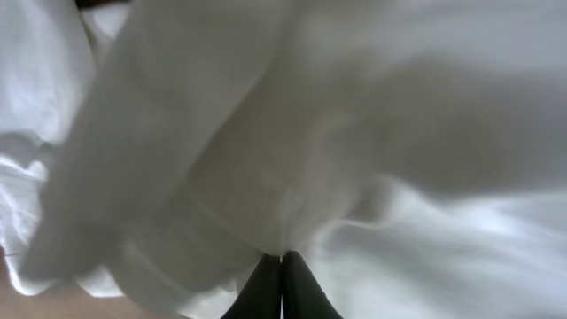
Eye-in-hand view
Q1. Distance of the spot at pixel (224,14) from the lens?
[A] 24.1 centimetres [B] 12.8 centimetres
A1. B

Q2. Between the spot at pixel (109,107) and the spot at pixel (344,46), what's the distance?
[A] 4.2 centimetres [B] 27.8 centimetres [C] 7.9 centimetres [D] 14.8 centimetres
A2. D

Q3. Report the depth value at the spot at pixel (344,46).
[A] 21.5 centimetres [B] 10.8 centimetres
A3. B

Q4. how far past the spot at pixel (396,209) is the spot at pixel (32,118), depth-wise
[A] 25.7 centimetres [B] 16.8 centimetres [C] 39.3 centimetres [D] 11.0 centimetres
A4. D

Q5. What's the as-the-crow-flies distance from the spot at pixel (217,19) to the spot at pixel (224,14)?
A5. 0.4 centimetres

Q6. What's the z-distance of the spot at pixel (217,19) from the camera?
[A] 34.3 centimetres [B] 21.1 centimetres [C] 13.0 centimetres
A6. C

